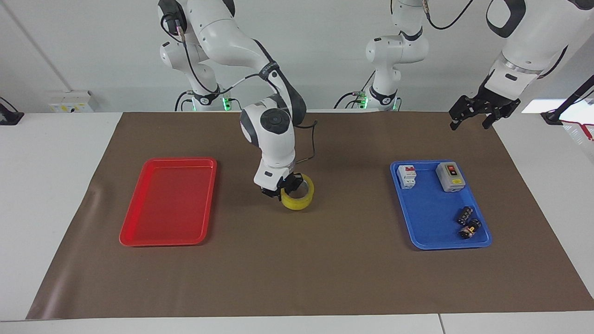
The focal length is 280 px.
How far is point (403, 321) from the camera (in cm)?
77.8
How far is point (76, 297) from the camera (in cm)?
79.7
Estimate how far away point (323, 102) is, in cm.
203.9
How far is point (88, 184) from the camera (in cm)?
101.0
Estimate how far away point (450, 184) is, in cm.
99.0
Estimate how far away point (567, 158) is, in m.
1.14
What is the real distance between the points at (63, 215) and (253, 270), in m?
0.67
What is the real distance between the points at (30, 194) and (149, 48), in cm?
100.3
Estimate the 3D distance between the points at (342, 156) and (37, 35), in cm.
176.4
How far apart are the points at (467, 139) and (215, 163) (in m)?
1.02
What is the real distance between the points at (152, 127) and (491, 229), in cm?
131.5
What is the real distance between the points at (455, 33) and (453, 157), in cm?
96.2
